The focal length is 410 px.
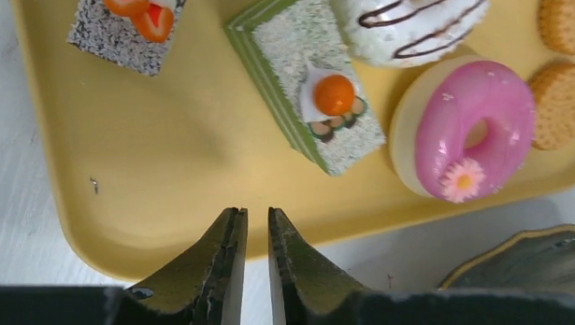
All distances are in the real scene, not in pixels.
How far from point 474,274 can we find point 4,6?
240 mm

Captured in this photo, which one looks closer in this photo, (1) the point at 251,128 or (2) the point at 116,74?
(2) the point at 116,74

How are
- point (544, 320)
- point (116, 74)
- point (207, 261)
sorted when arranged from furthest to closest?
point (116, 74) > point (207, 261) > point (544, 320)

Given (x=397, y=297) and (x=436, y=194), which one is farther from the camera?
(x=436, y=194)

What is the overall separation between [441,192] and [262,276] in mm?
96

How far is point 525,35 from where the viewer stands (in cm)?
21.5

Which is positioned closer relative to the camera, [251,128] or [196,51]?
[196,51]

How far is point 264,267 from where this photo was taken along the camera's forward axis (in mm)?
202

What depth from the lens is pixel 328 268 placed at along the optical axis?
0.295 feet

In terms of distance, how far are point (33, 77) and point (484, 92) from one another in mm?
180

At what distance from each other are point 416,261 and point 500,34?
0.13 m

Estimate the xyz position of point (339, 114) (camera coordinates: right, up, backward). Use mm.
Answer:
(18, 17, -146)

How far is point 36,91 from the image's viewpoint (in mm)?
131

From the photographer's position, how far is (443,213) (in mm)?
228

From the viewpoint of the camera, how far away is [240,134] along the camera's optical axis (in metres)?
0.17

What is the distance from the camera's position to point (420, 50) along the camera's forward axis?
6.62 inches

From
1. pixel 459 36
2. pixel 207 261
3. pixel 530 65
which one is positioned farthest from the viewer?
pixel 530 65

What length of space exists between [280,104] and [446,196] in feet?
0.31

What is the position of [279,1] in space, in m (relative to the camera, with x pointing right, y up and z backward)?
(-0.003, 0.056, -0.143)

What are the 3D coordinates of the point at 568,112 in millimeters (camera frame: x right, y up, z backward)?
(155, 28, -233)

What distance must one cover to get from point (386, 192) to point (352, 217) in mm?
23

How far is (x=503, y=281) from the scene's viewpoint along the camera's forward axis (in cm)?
23.6

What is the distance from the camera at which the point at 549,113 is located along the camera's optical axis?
22.7cm
